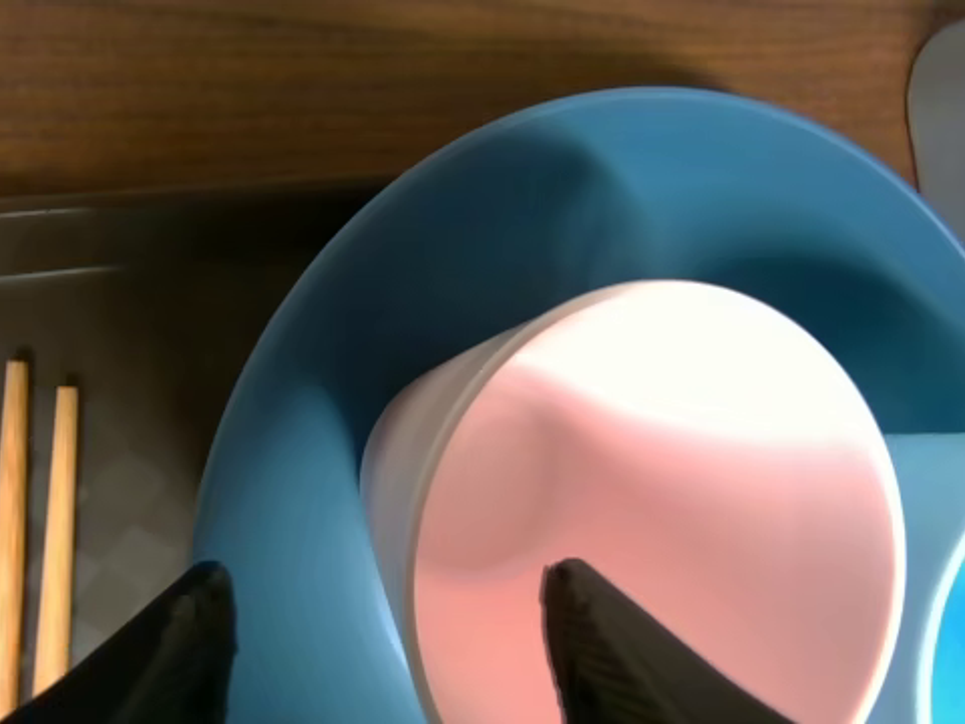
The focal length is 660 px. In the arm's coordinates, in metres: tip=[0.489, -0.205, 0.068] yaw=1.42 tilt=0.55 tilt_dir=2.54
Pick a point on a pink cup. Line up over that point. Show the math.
Pink cup: pixel (509, 489)
Going straight down, the gripper lands at: (314, 509)
Error right in the picture ~ 0.046 m
Error up in the picture ~ 0.006 m
Picture right, in the arm's axes = (cos(yaw), sin(yaw)) = (cos(1.42), sin(1.42)) = (0.150, 0.989)
Picture up, in the arm's axes = (-sin(yaw), cos(yaw)) = (-0.989, 0.150)
Move = error right * picture right + error up * picture up = 0.046 * (0.150, 0.989) + 0.006 * (-0.989, 0.150) = (0.001, 0.046) m
Goal = tip + move = (0.489, -0.205) + (0.001, 0.046) = (0.490, -0.159) m
Distance to move = sqrt(0.001**2 + 0.046**2) = 0.046 m
Lined up before the move (within 0.02 m)? 0.046 >= 0.02, so no
